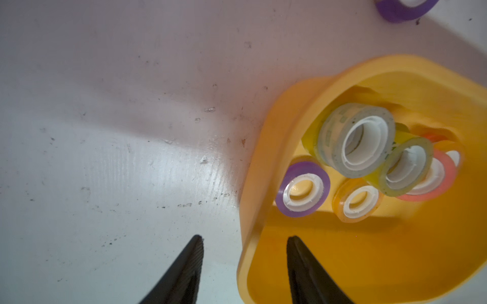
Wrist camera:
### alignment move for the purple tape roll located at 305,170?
0.054 metres right, then 0.006 metres up

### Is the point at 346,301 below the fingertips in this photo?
yes

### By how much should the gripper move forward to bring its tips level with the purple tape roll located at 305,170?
0.063 metres

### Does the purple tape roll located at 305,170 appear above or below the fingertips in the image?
above

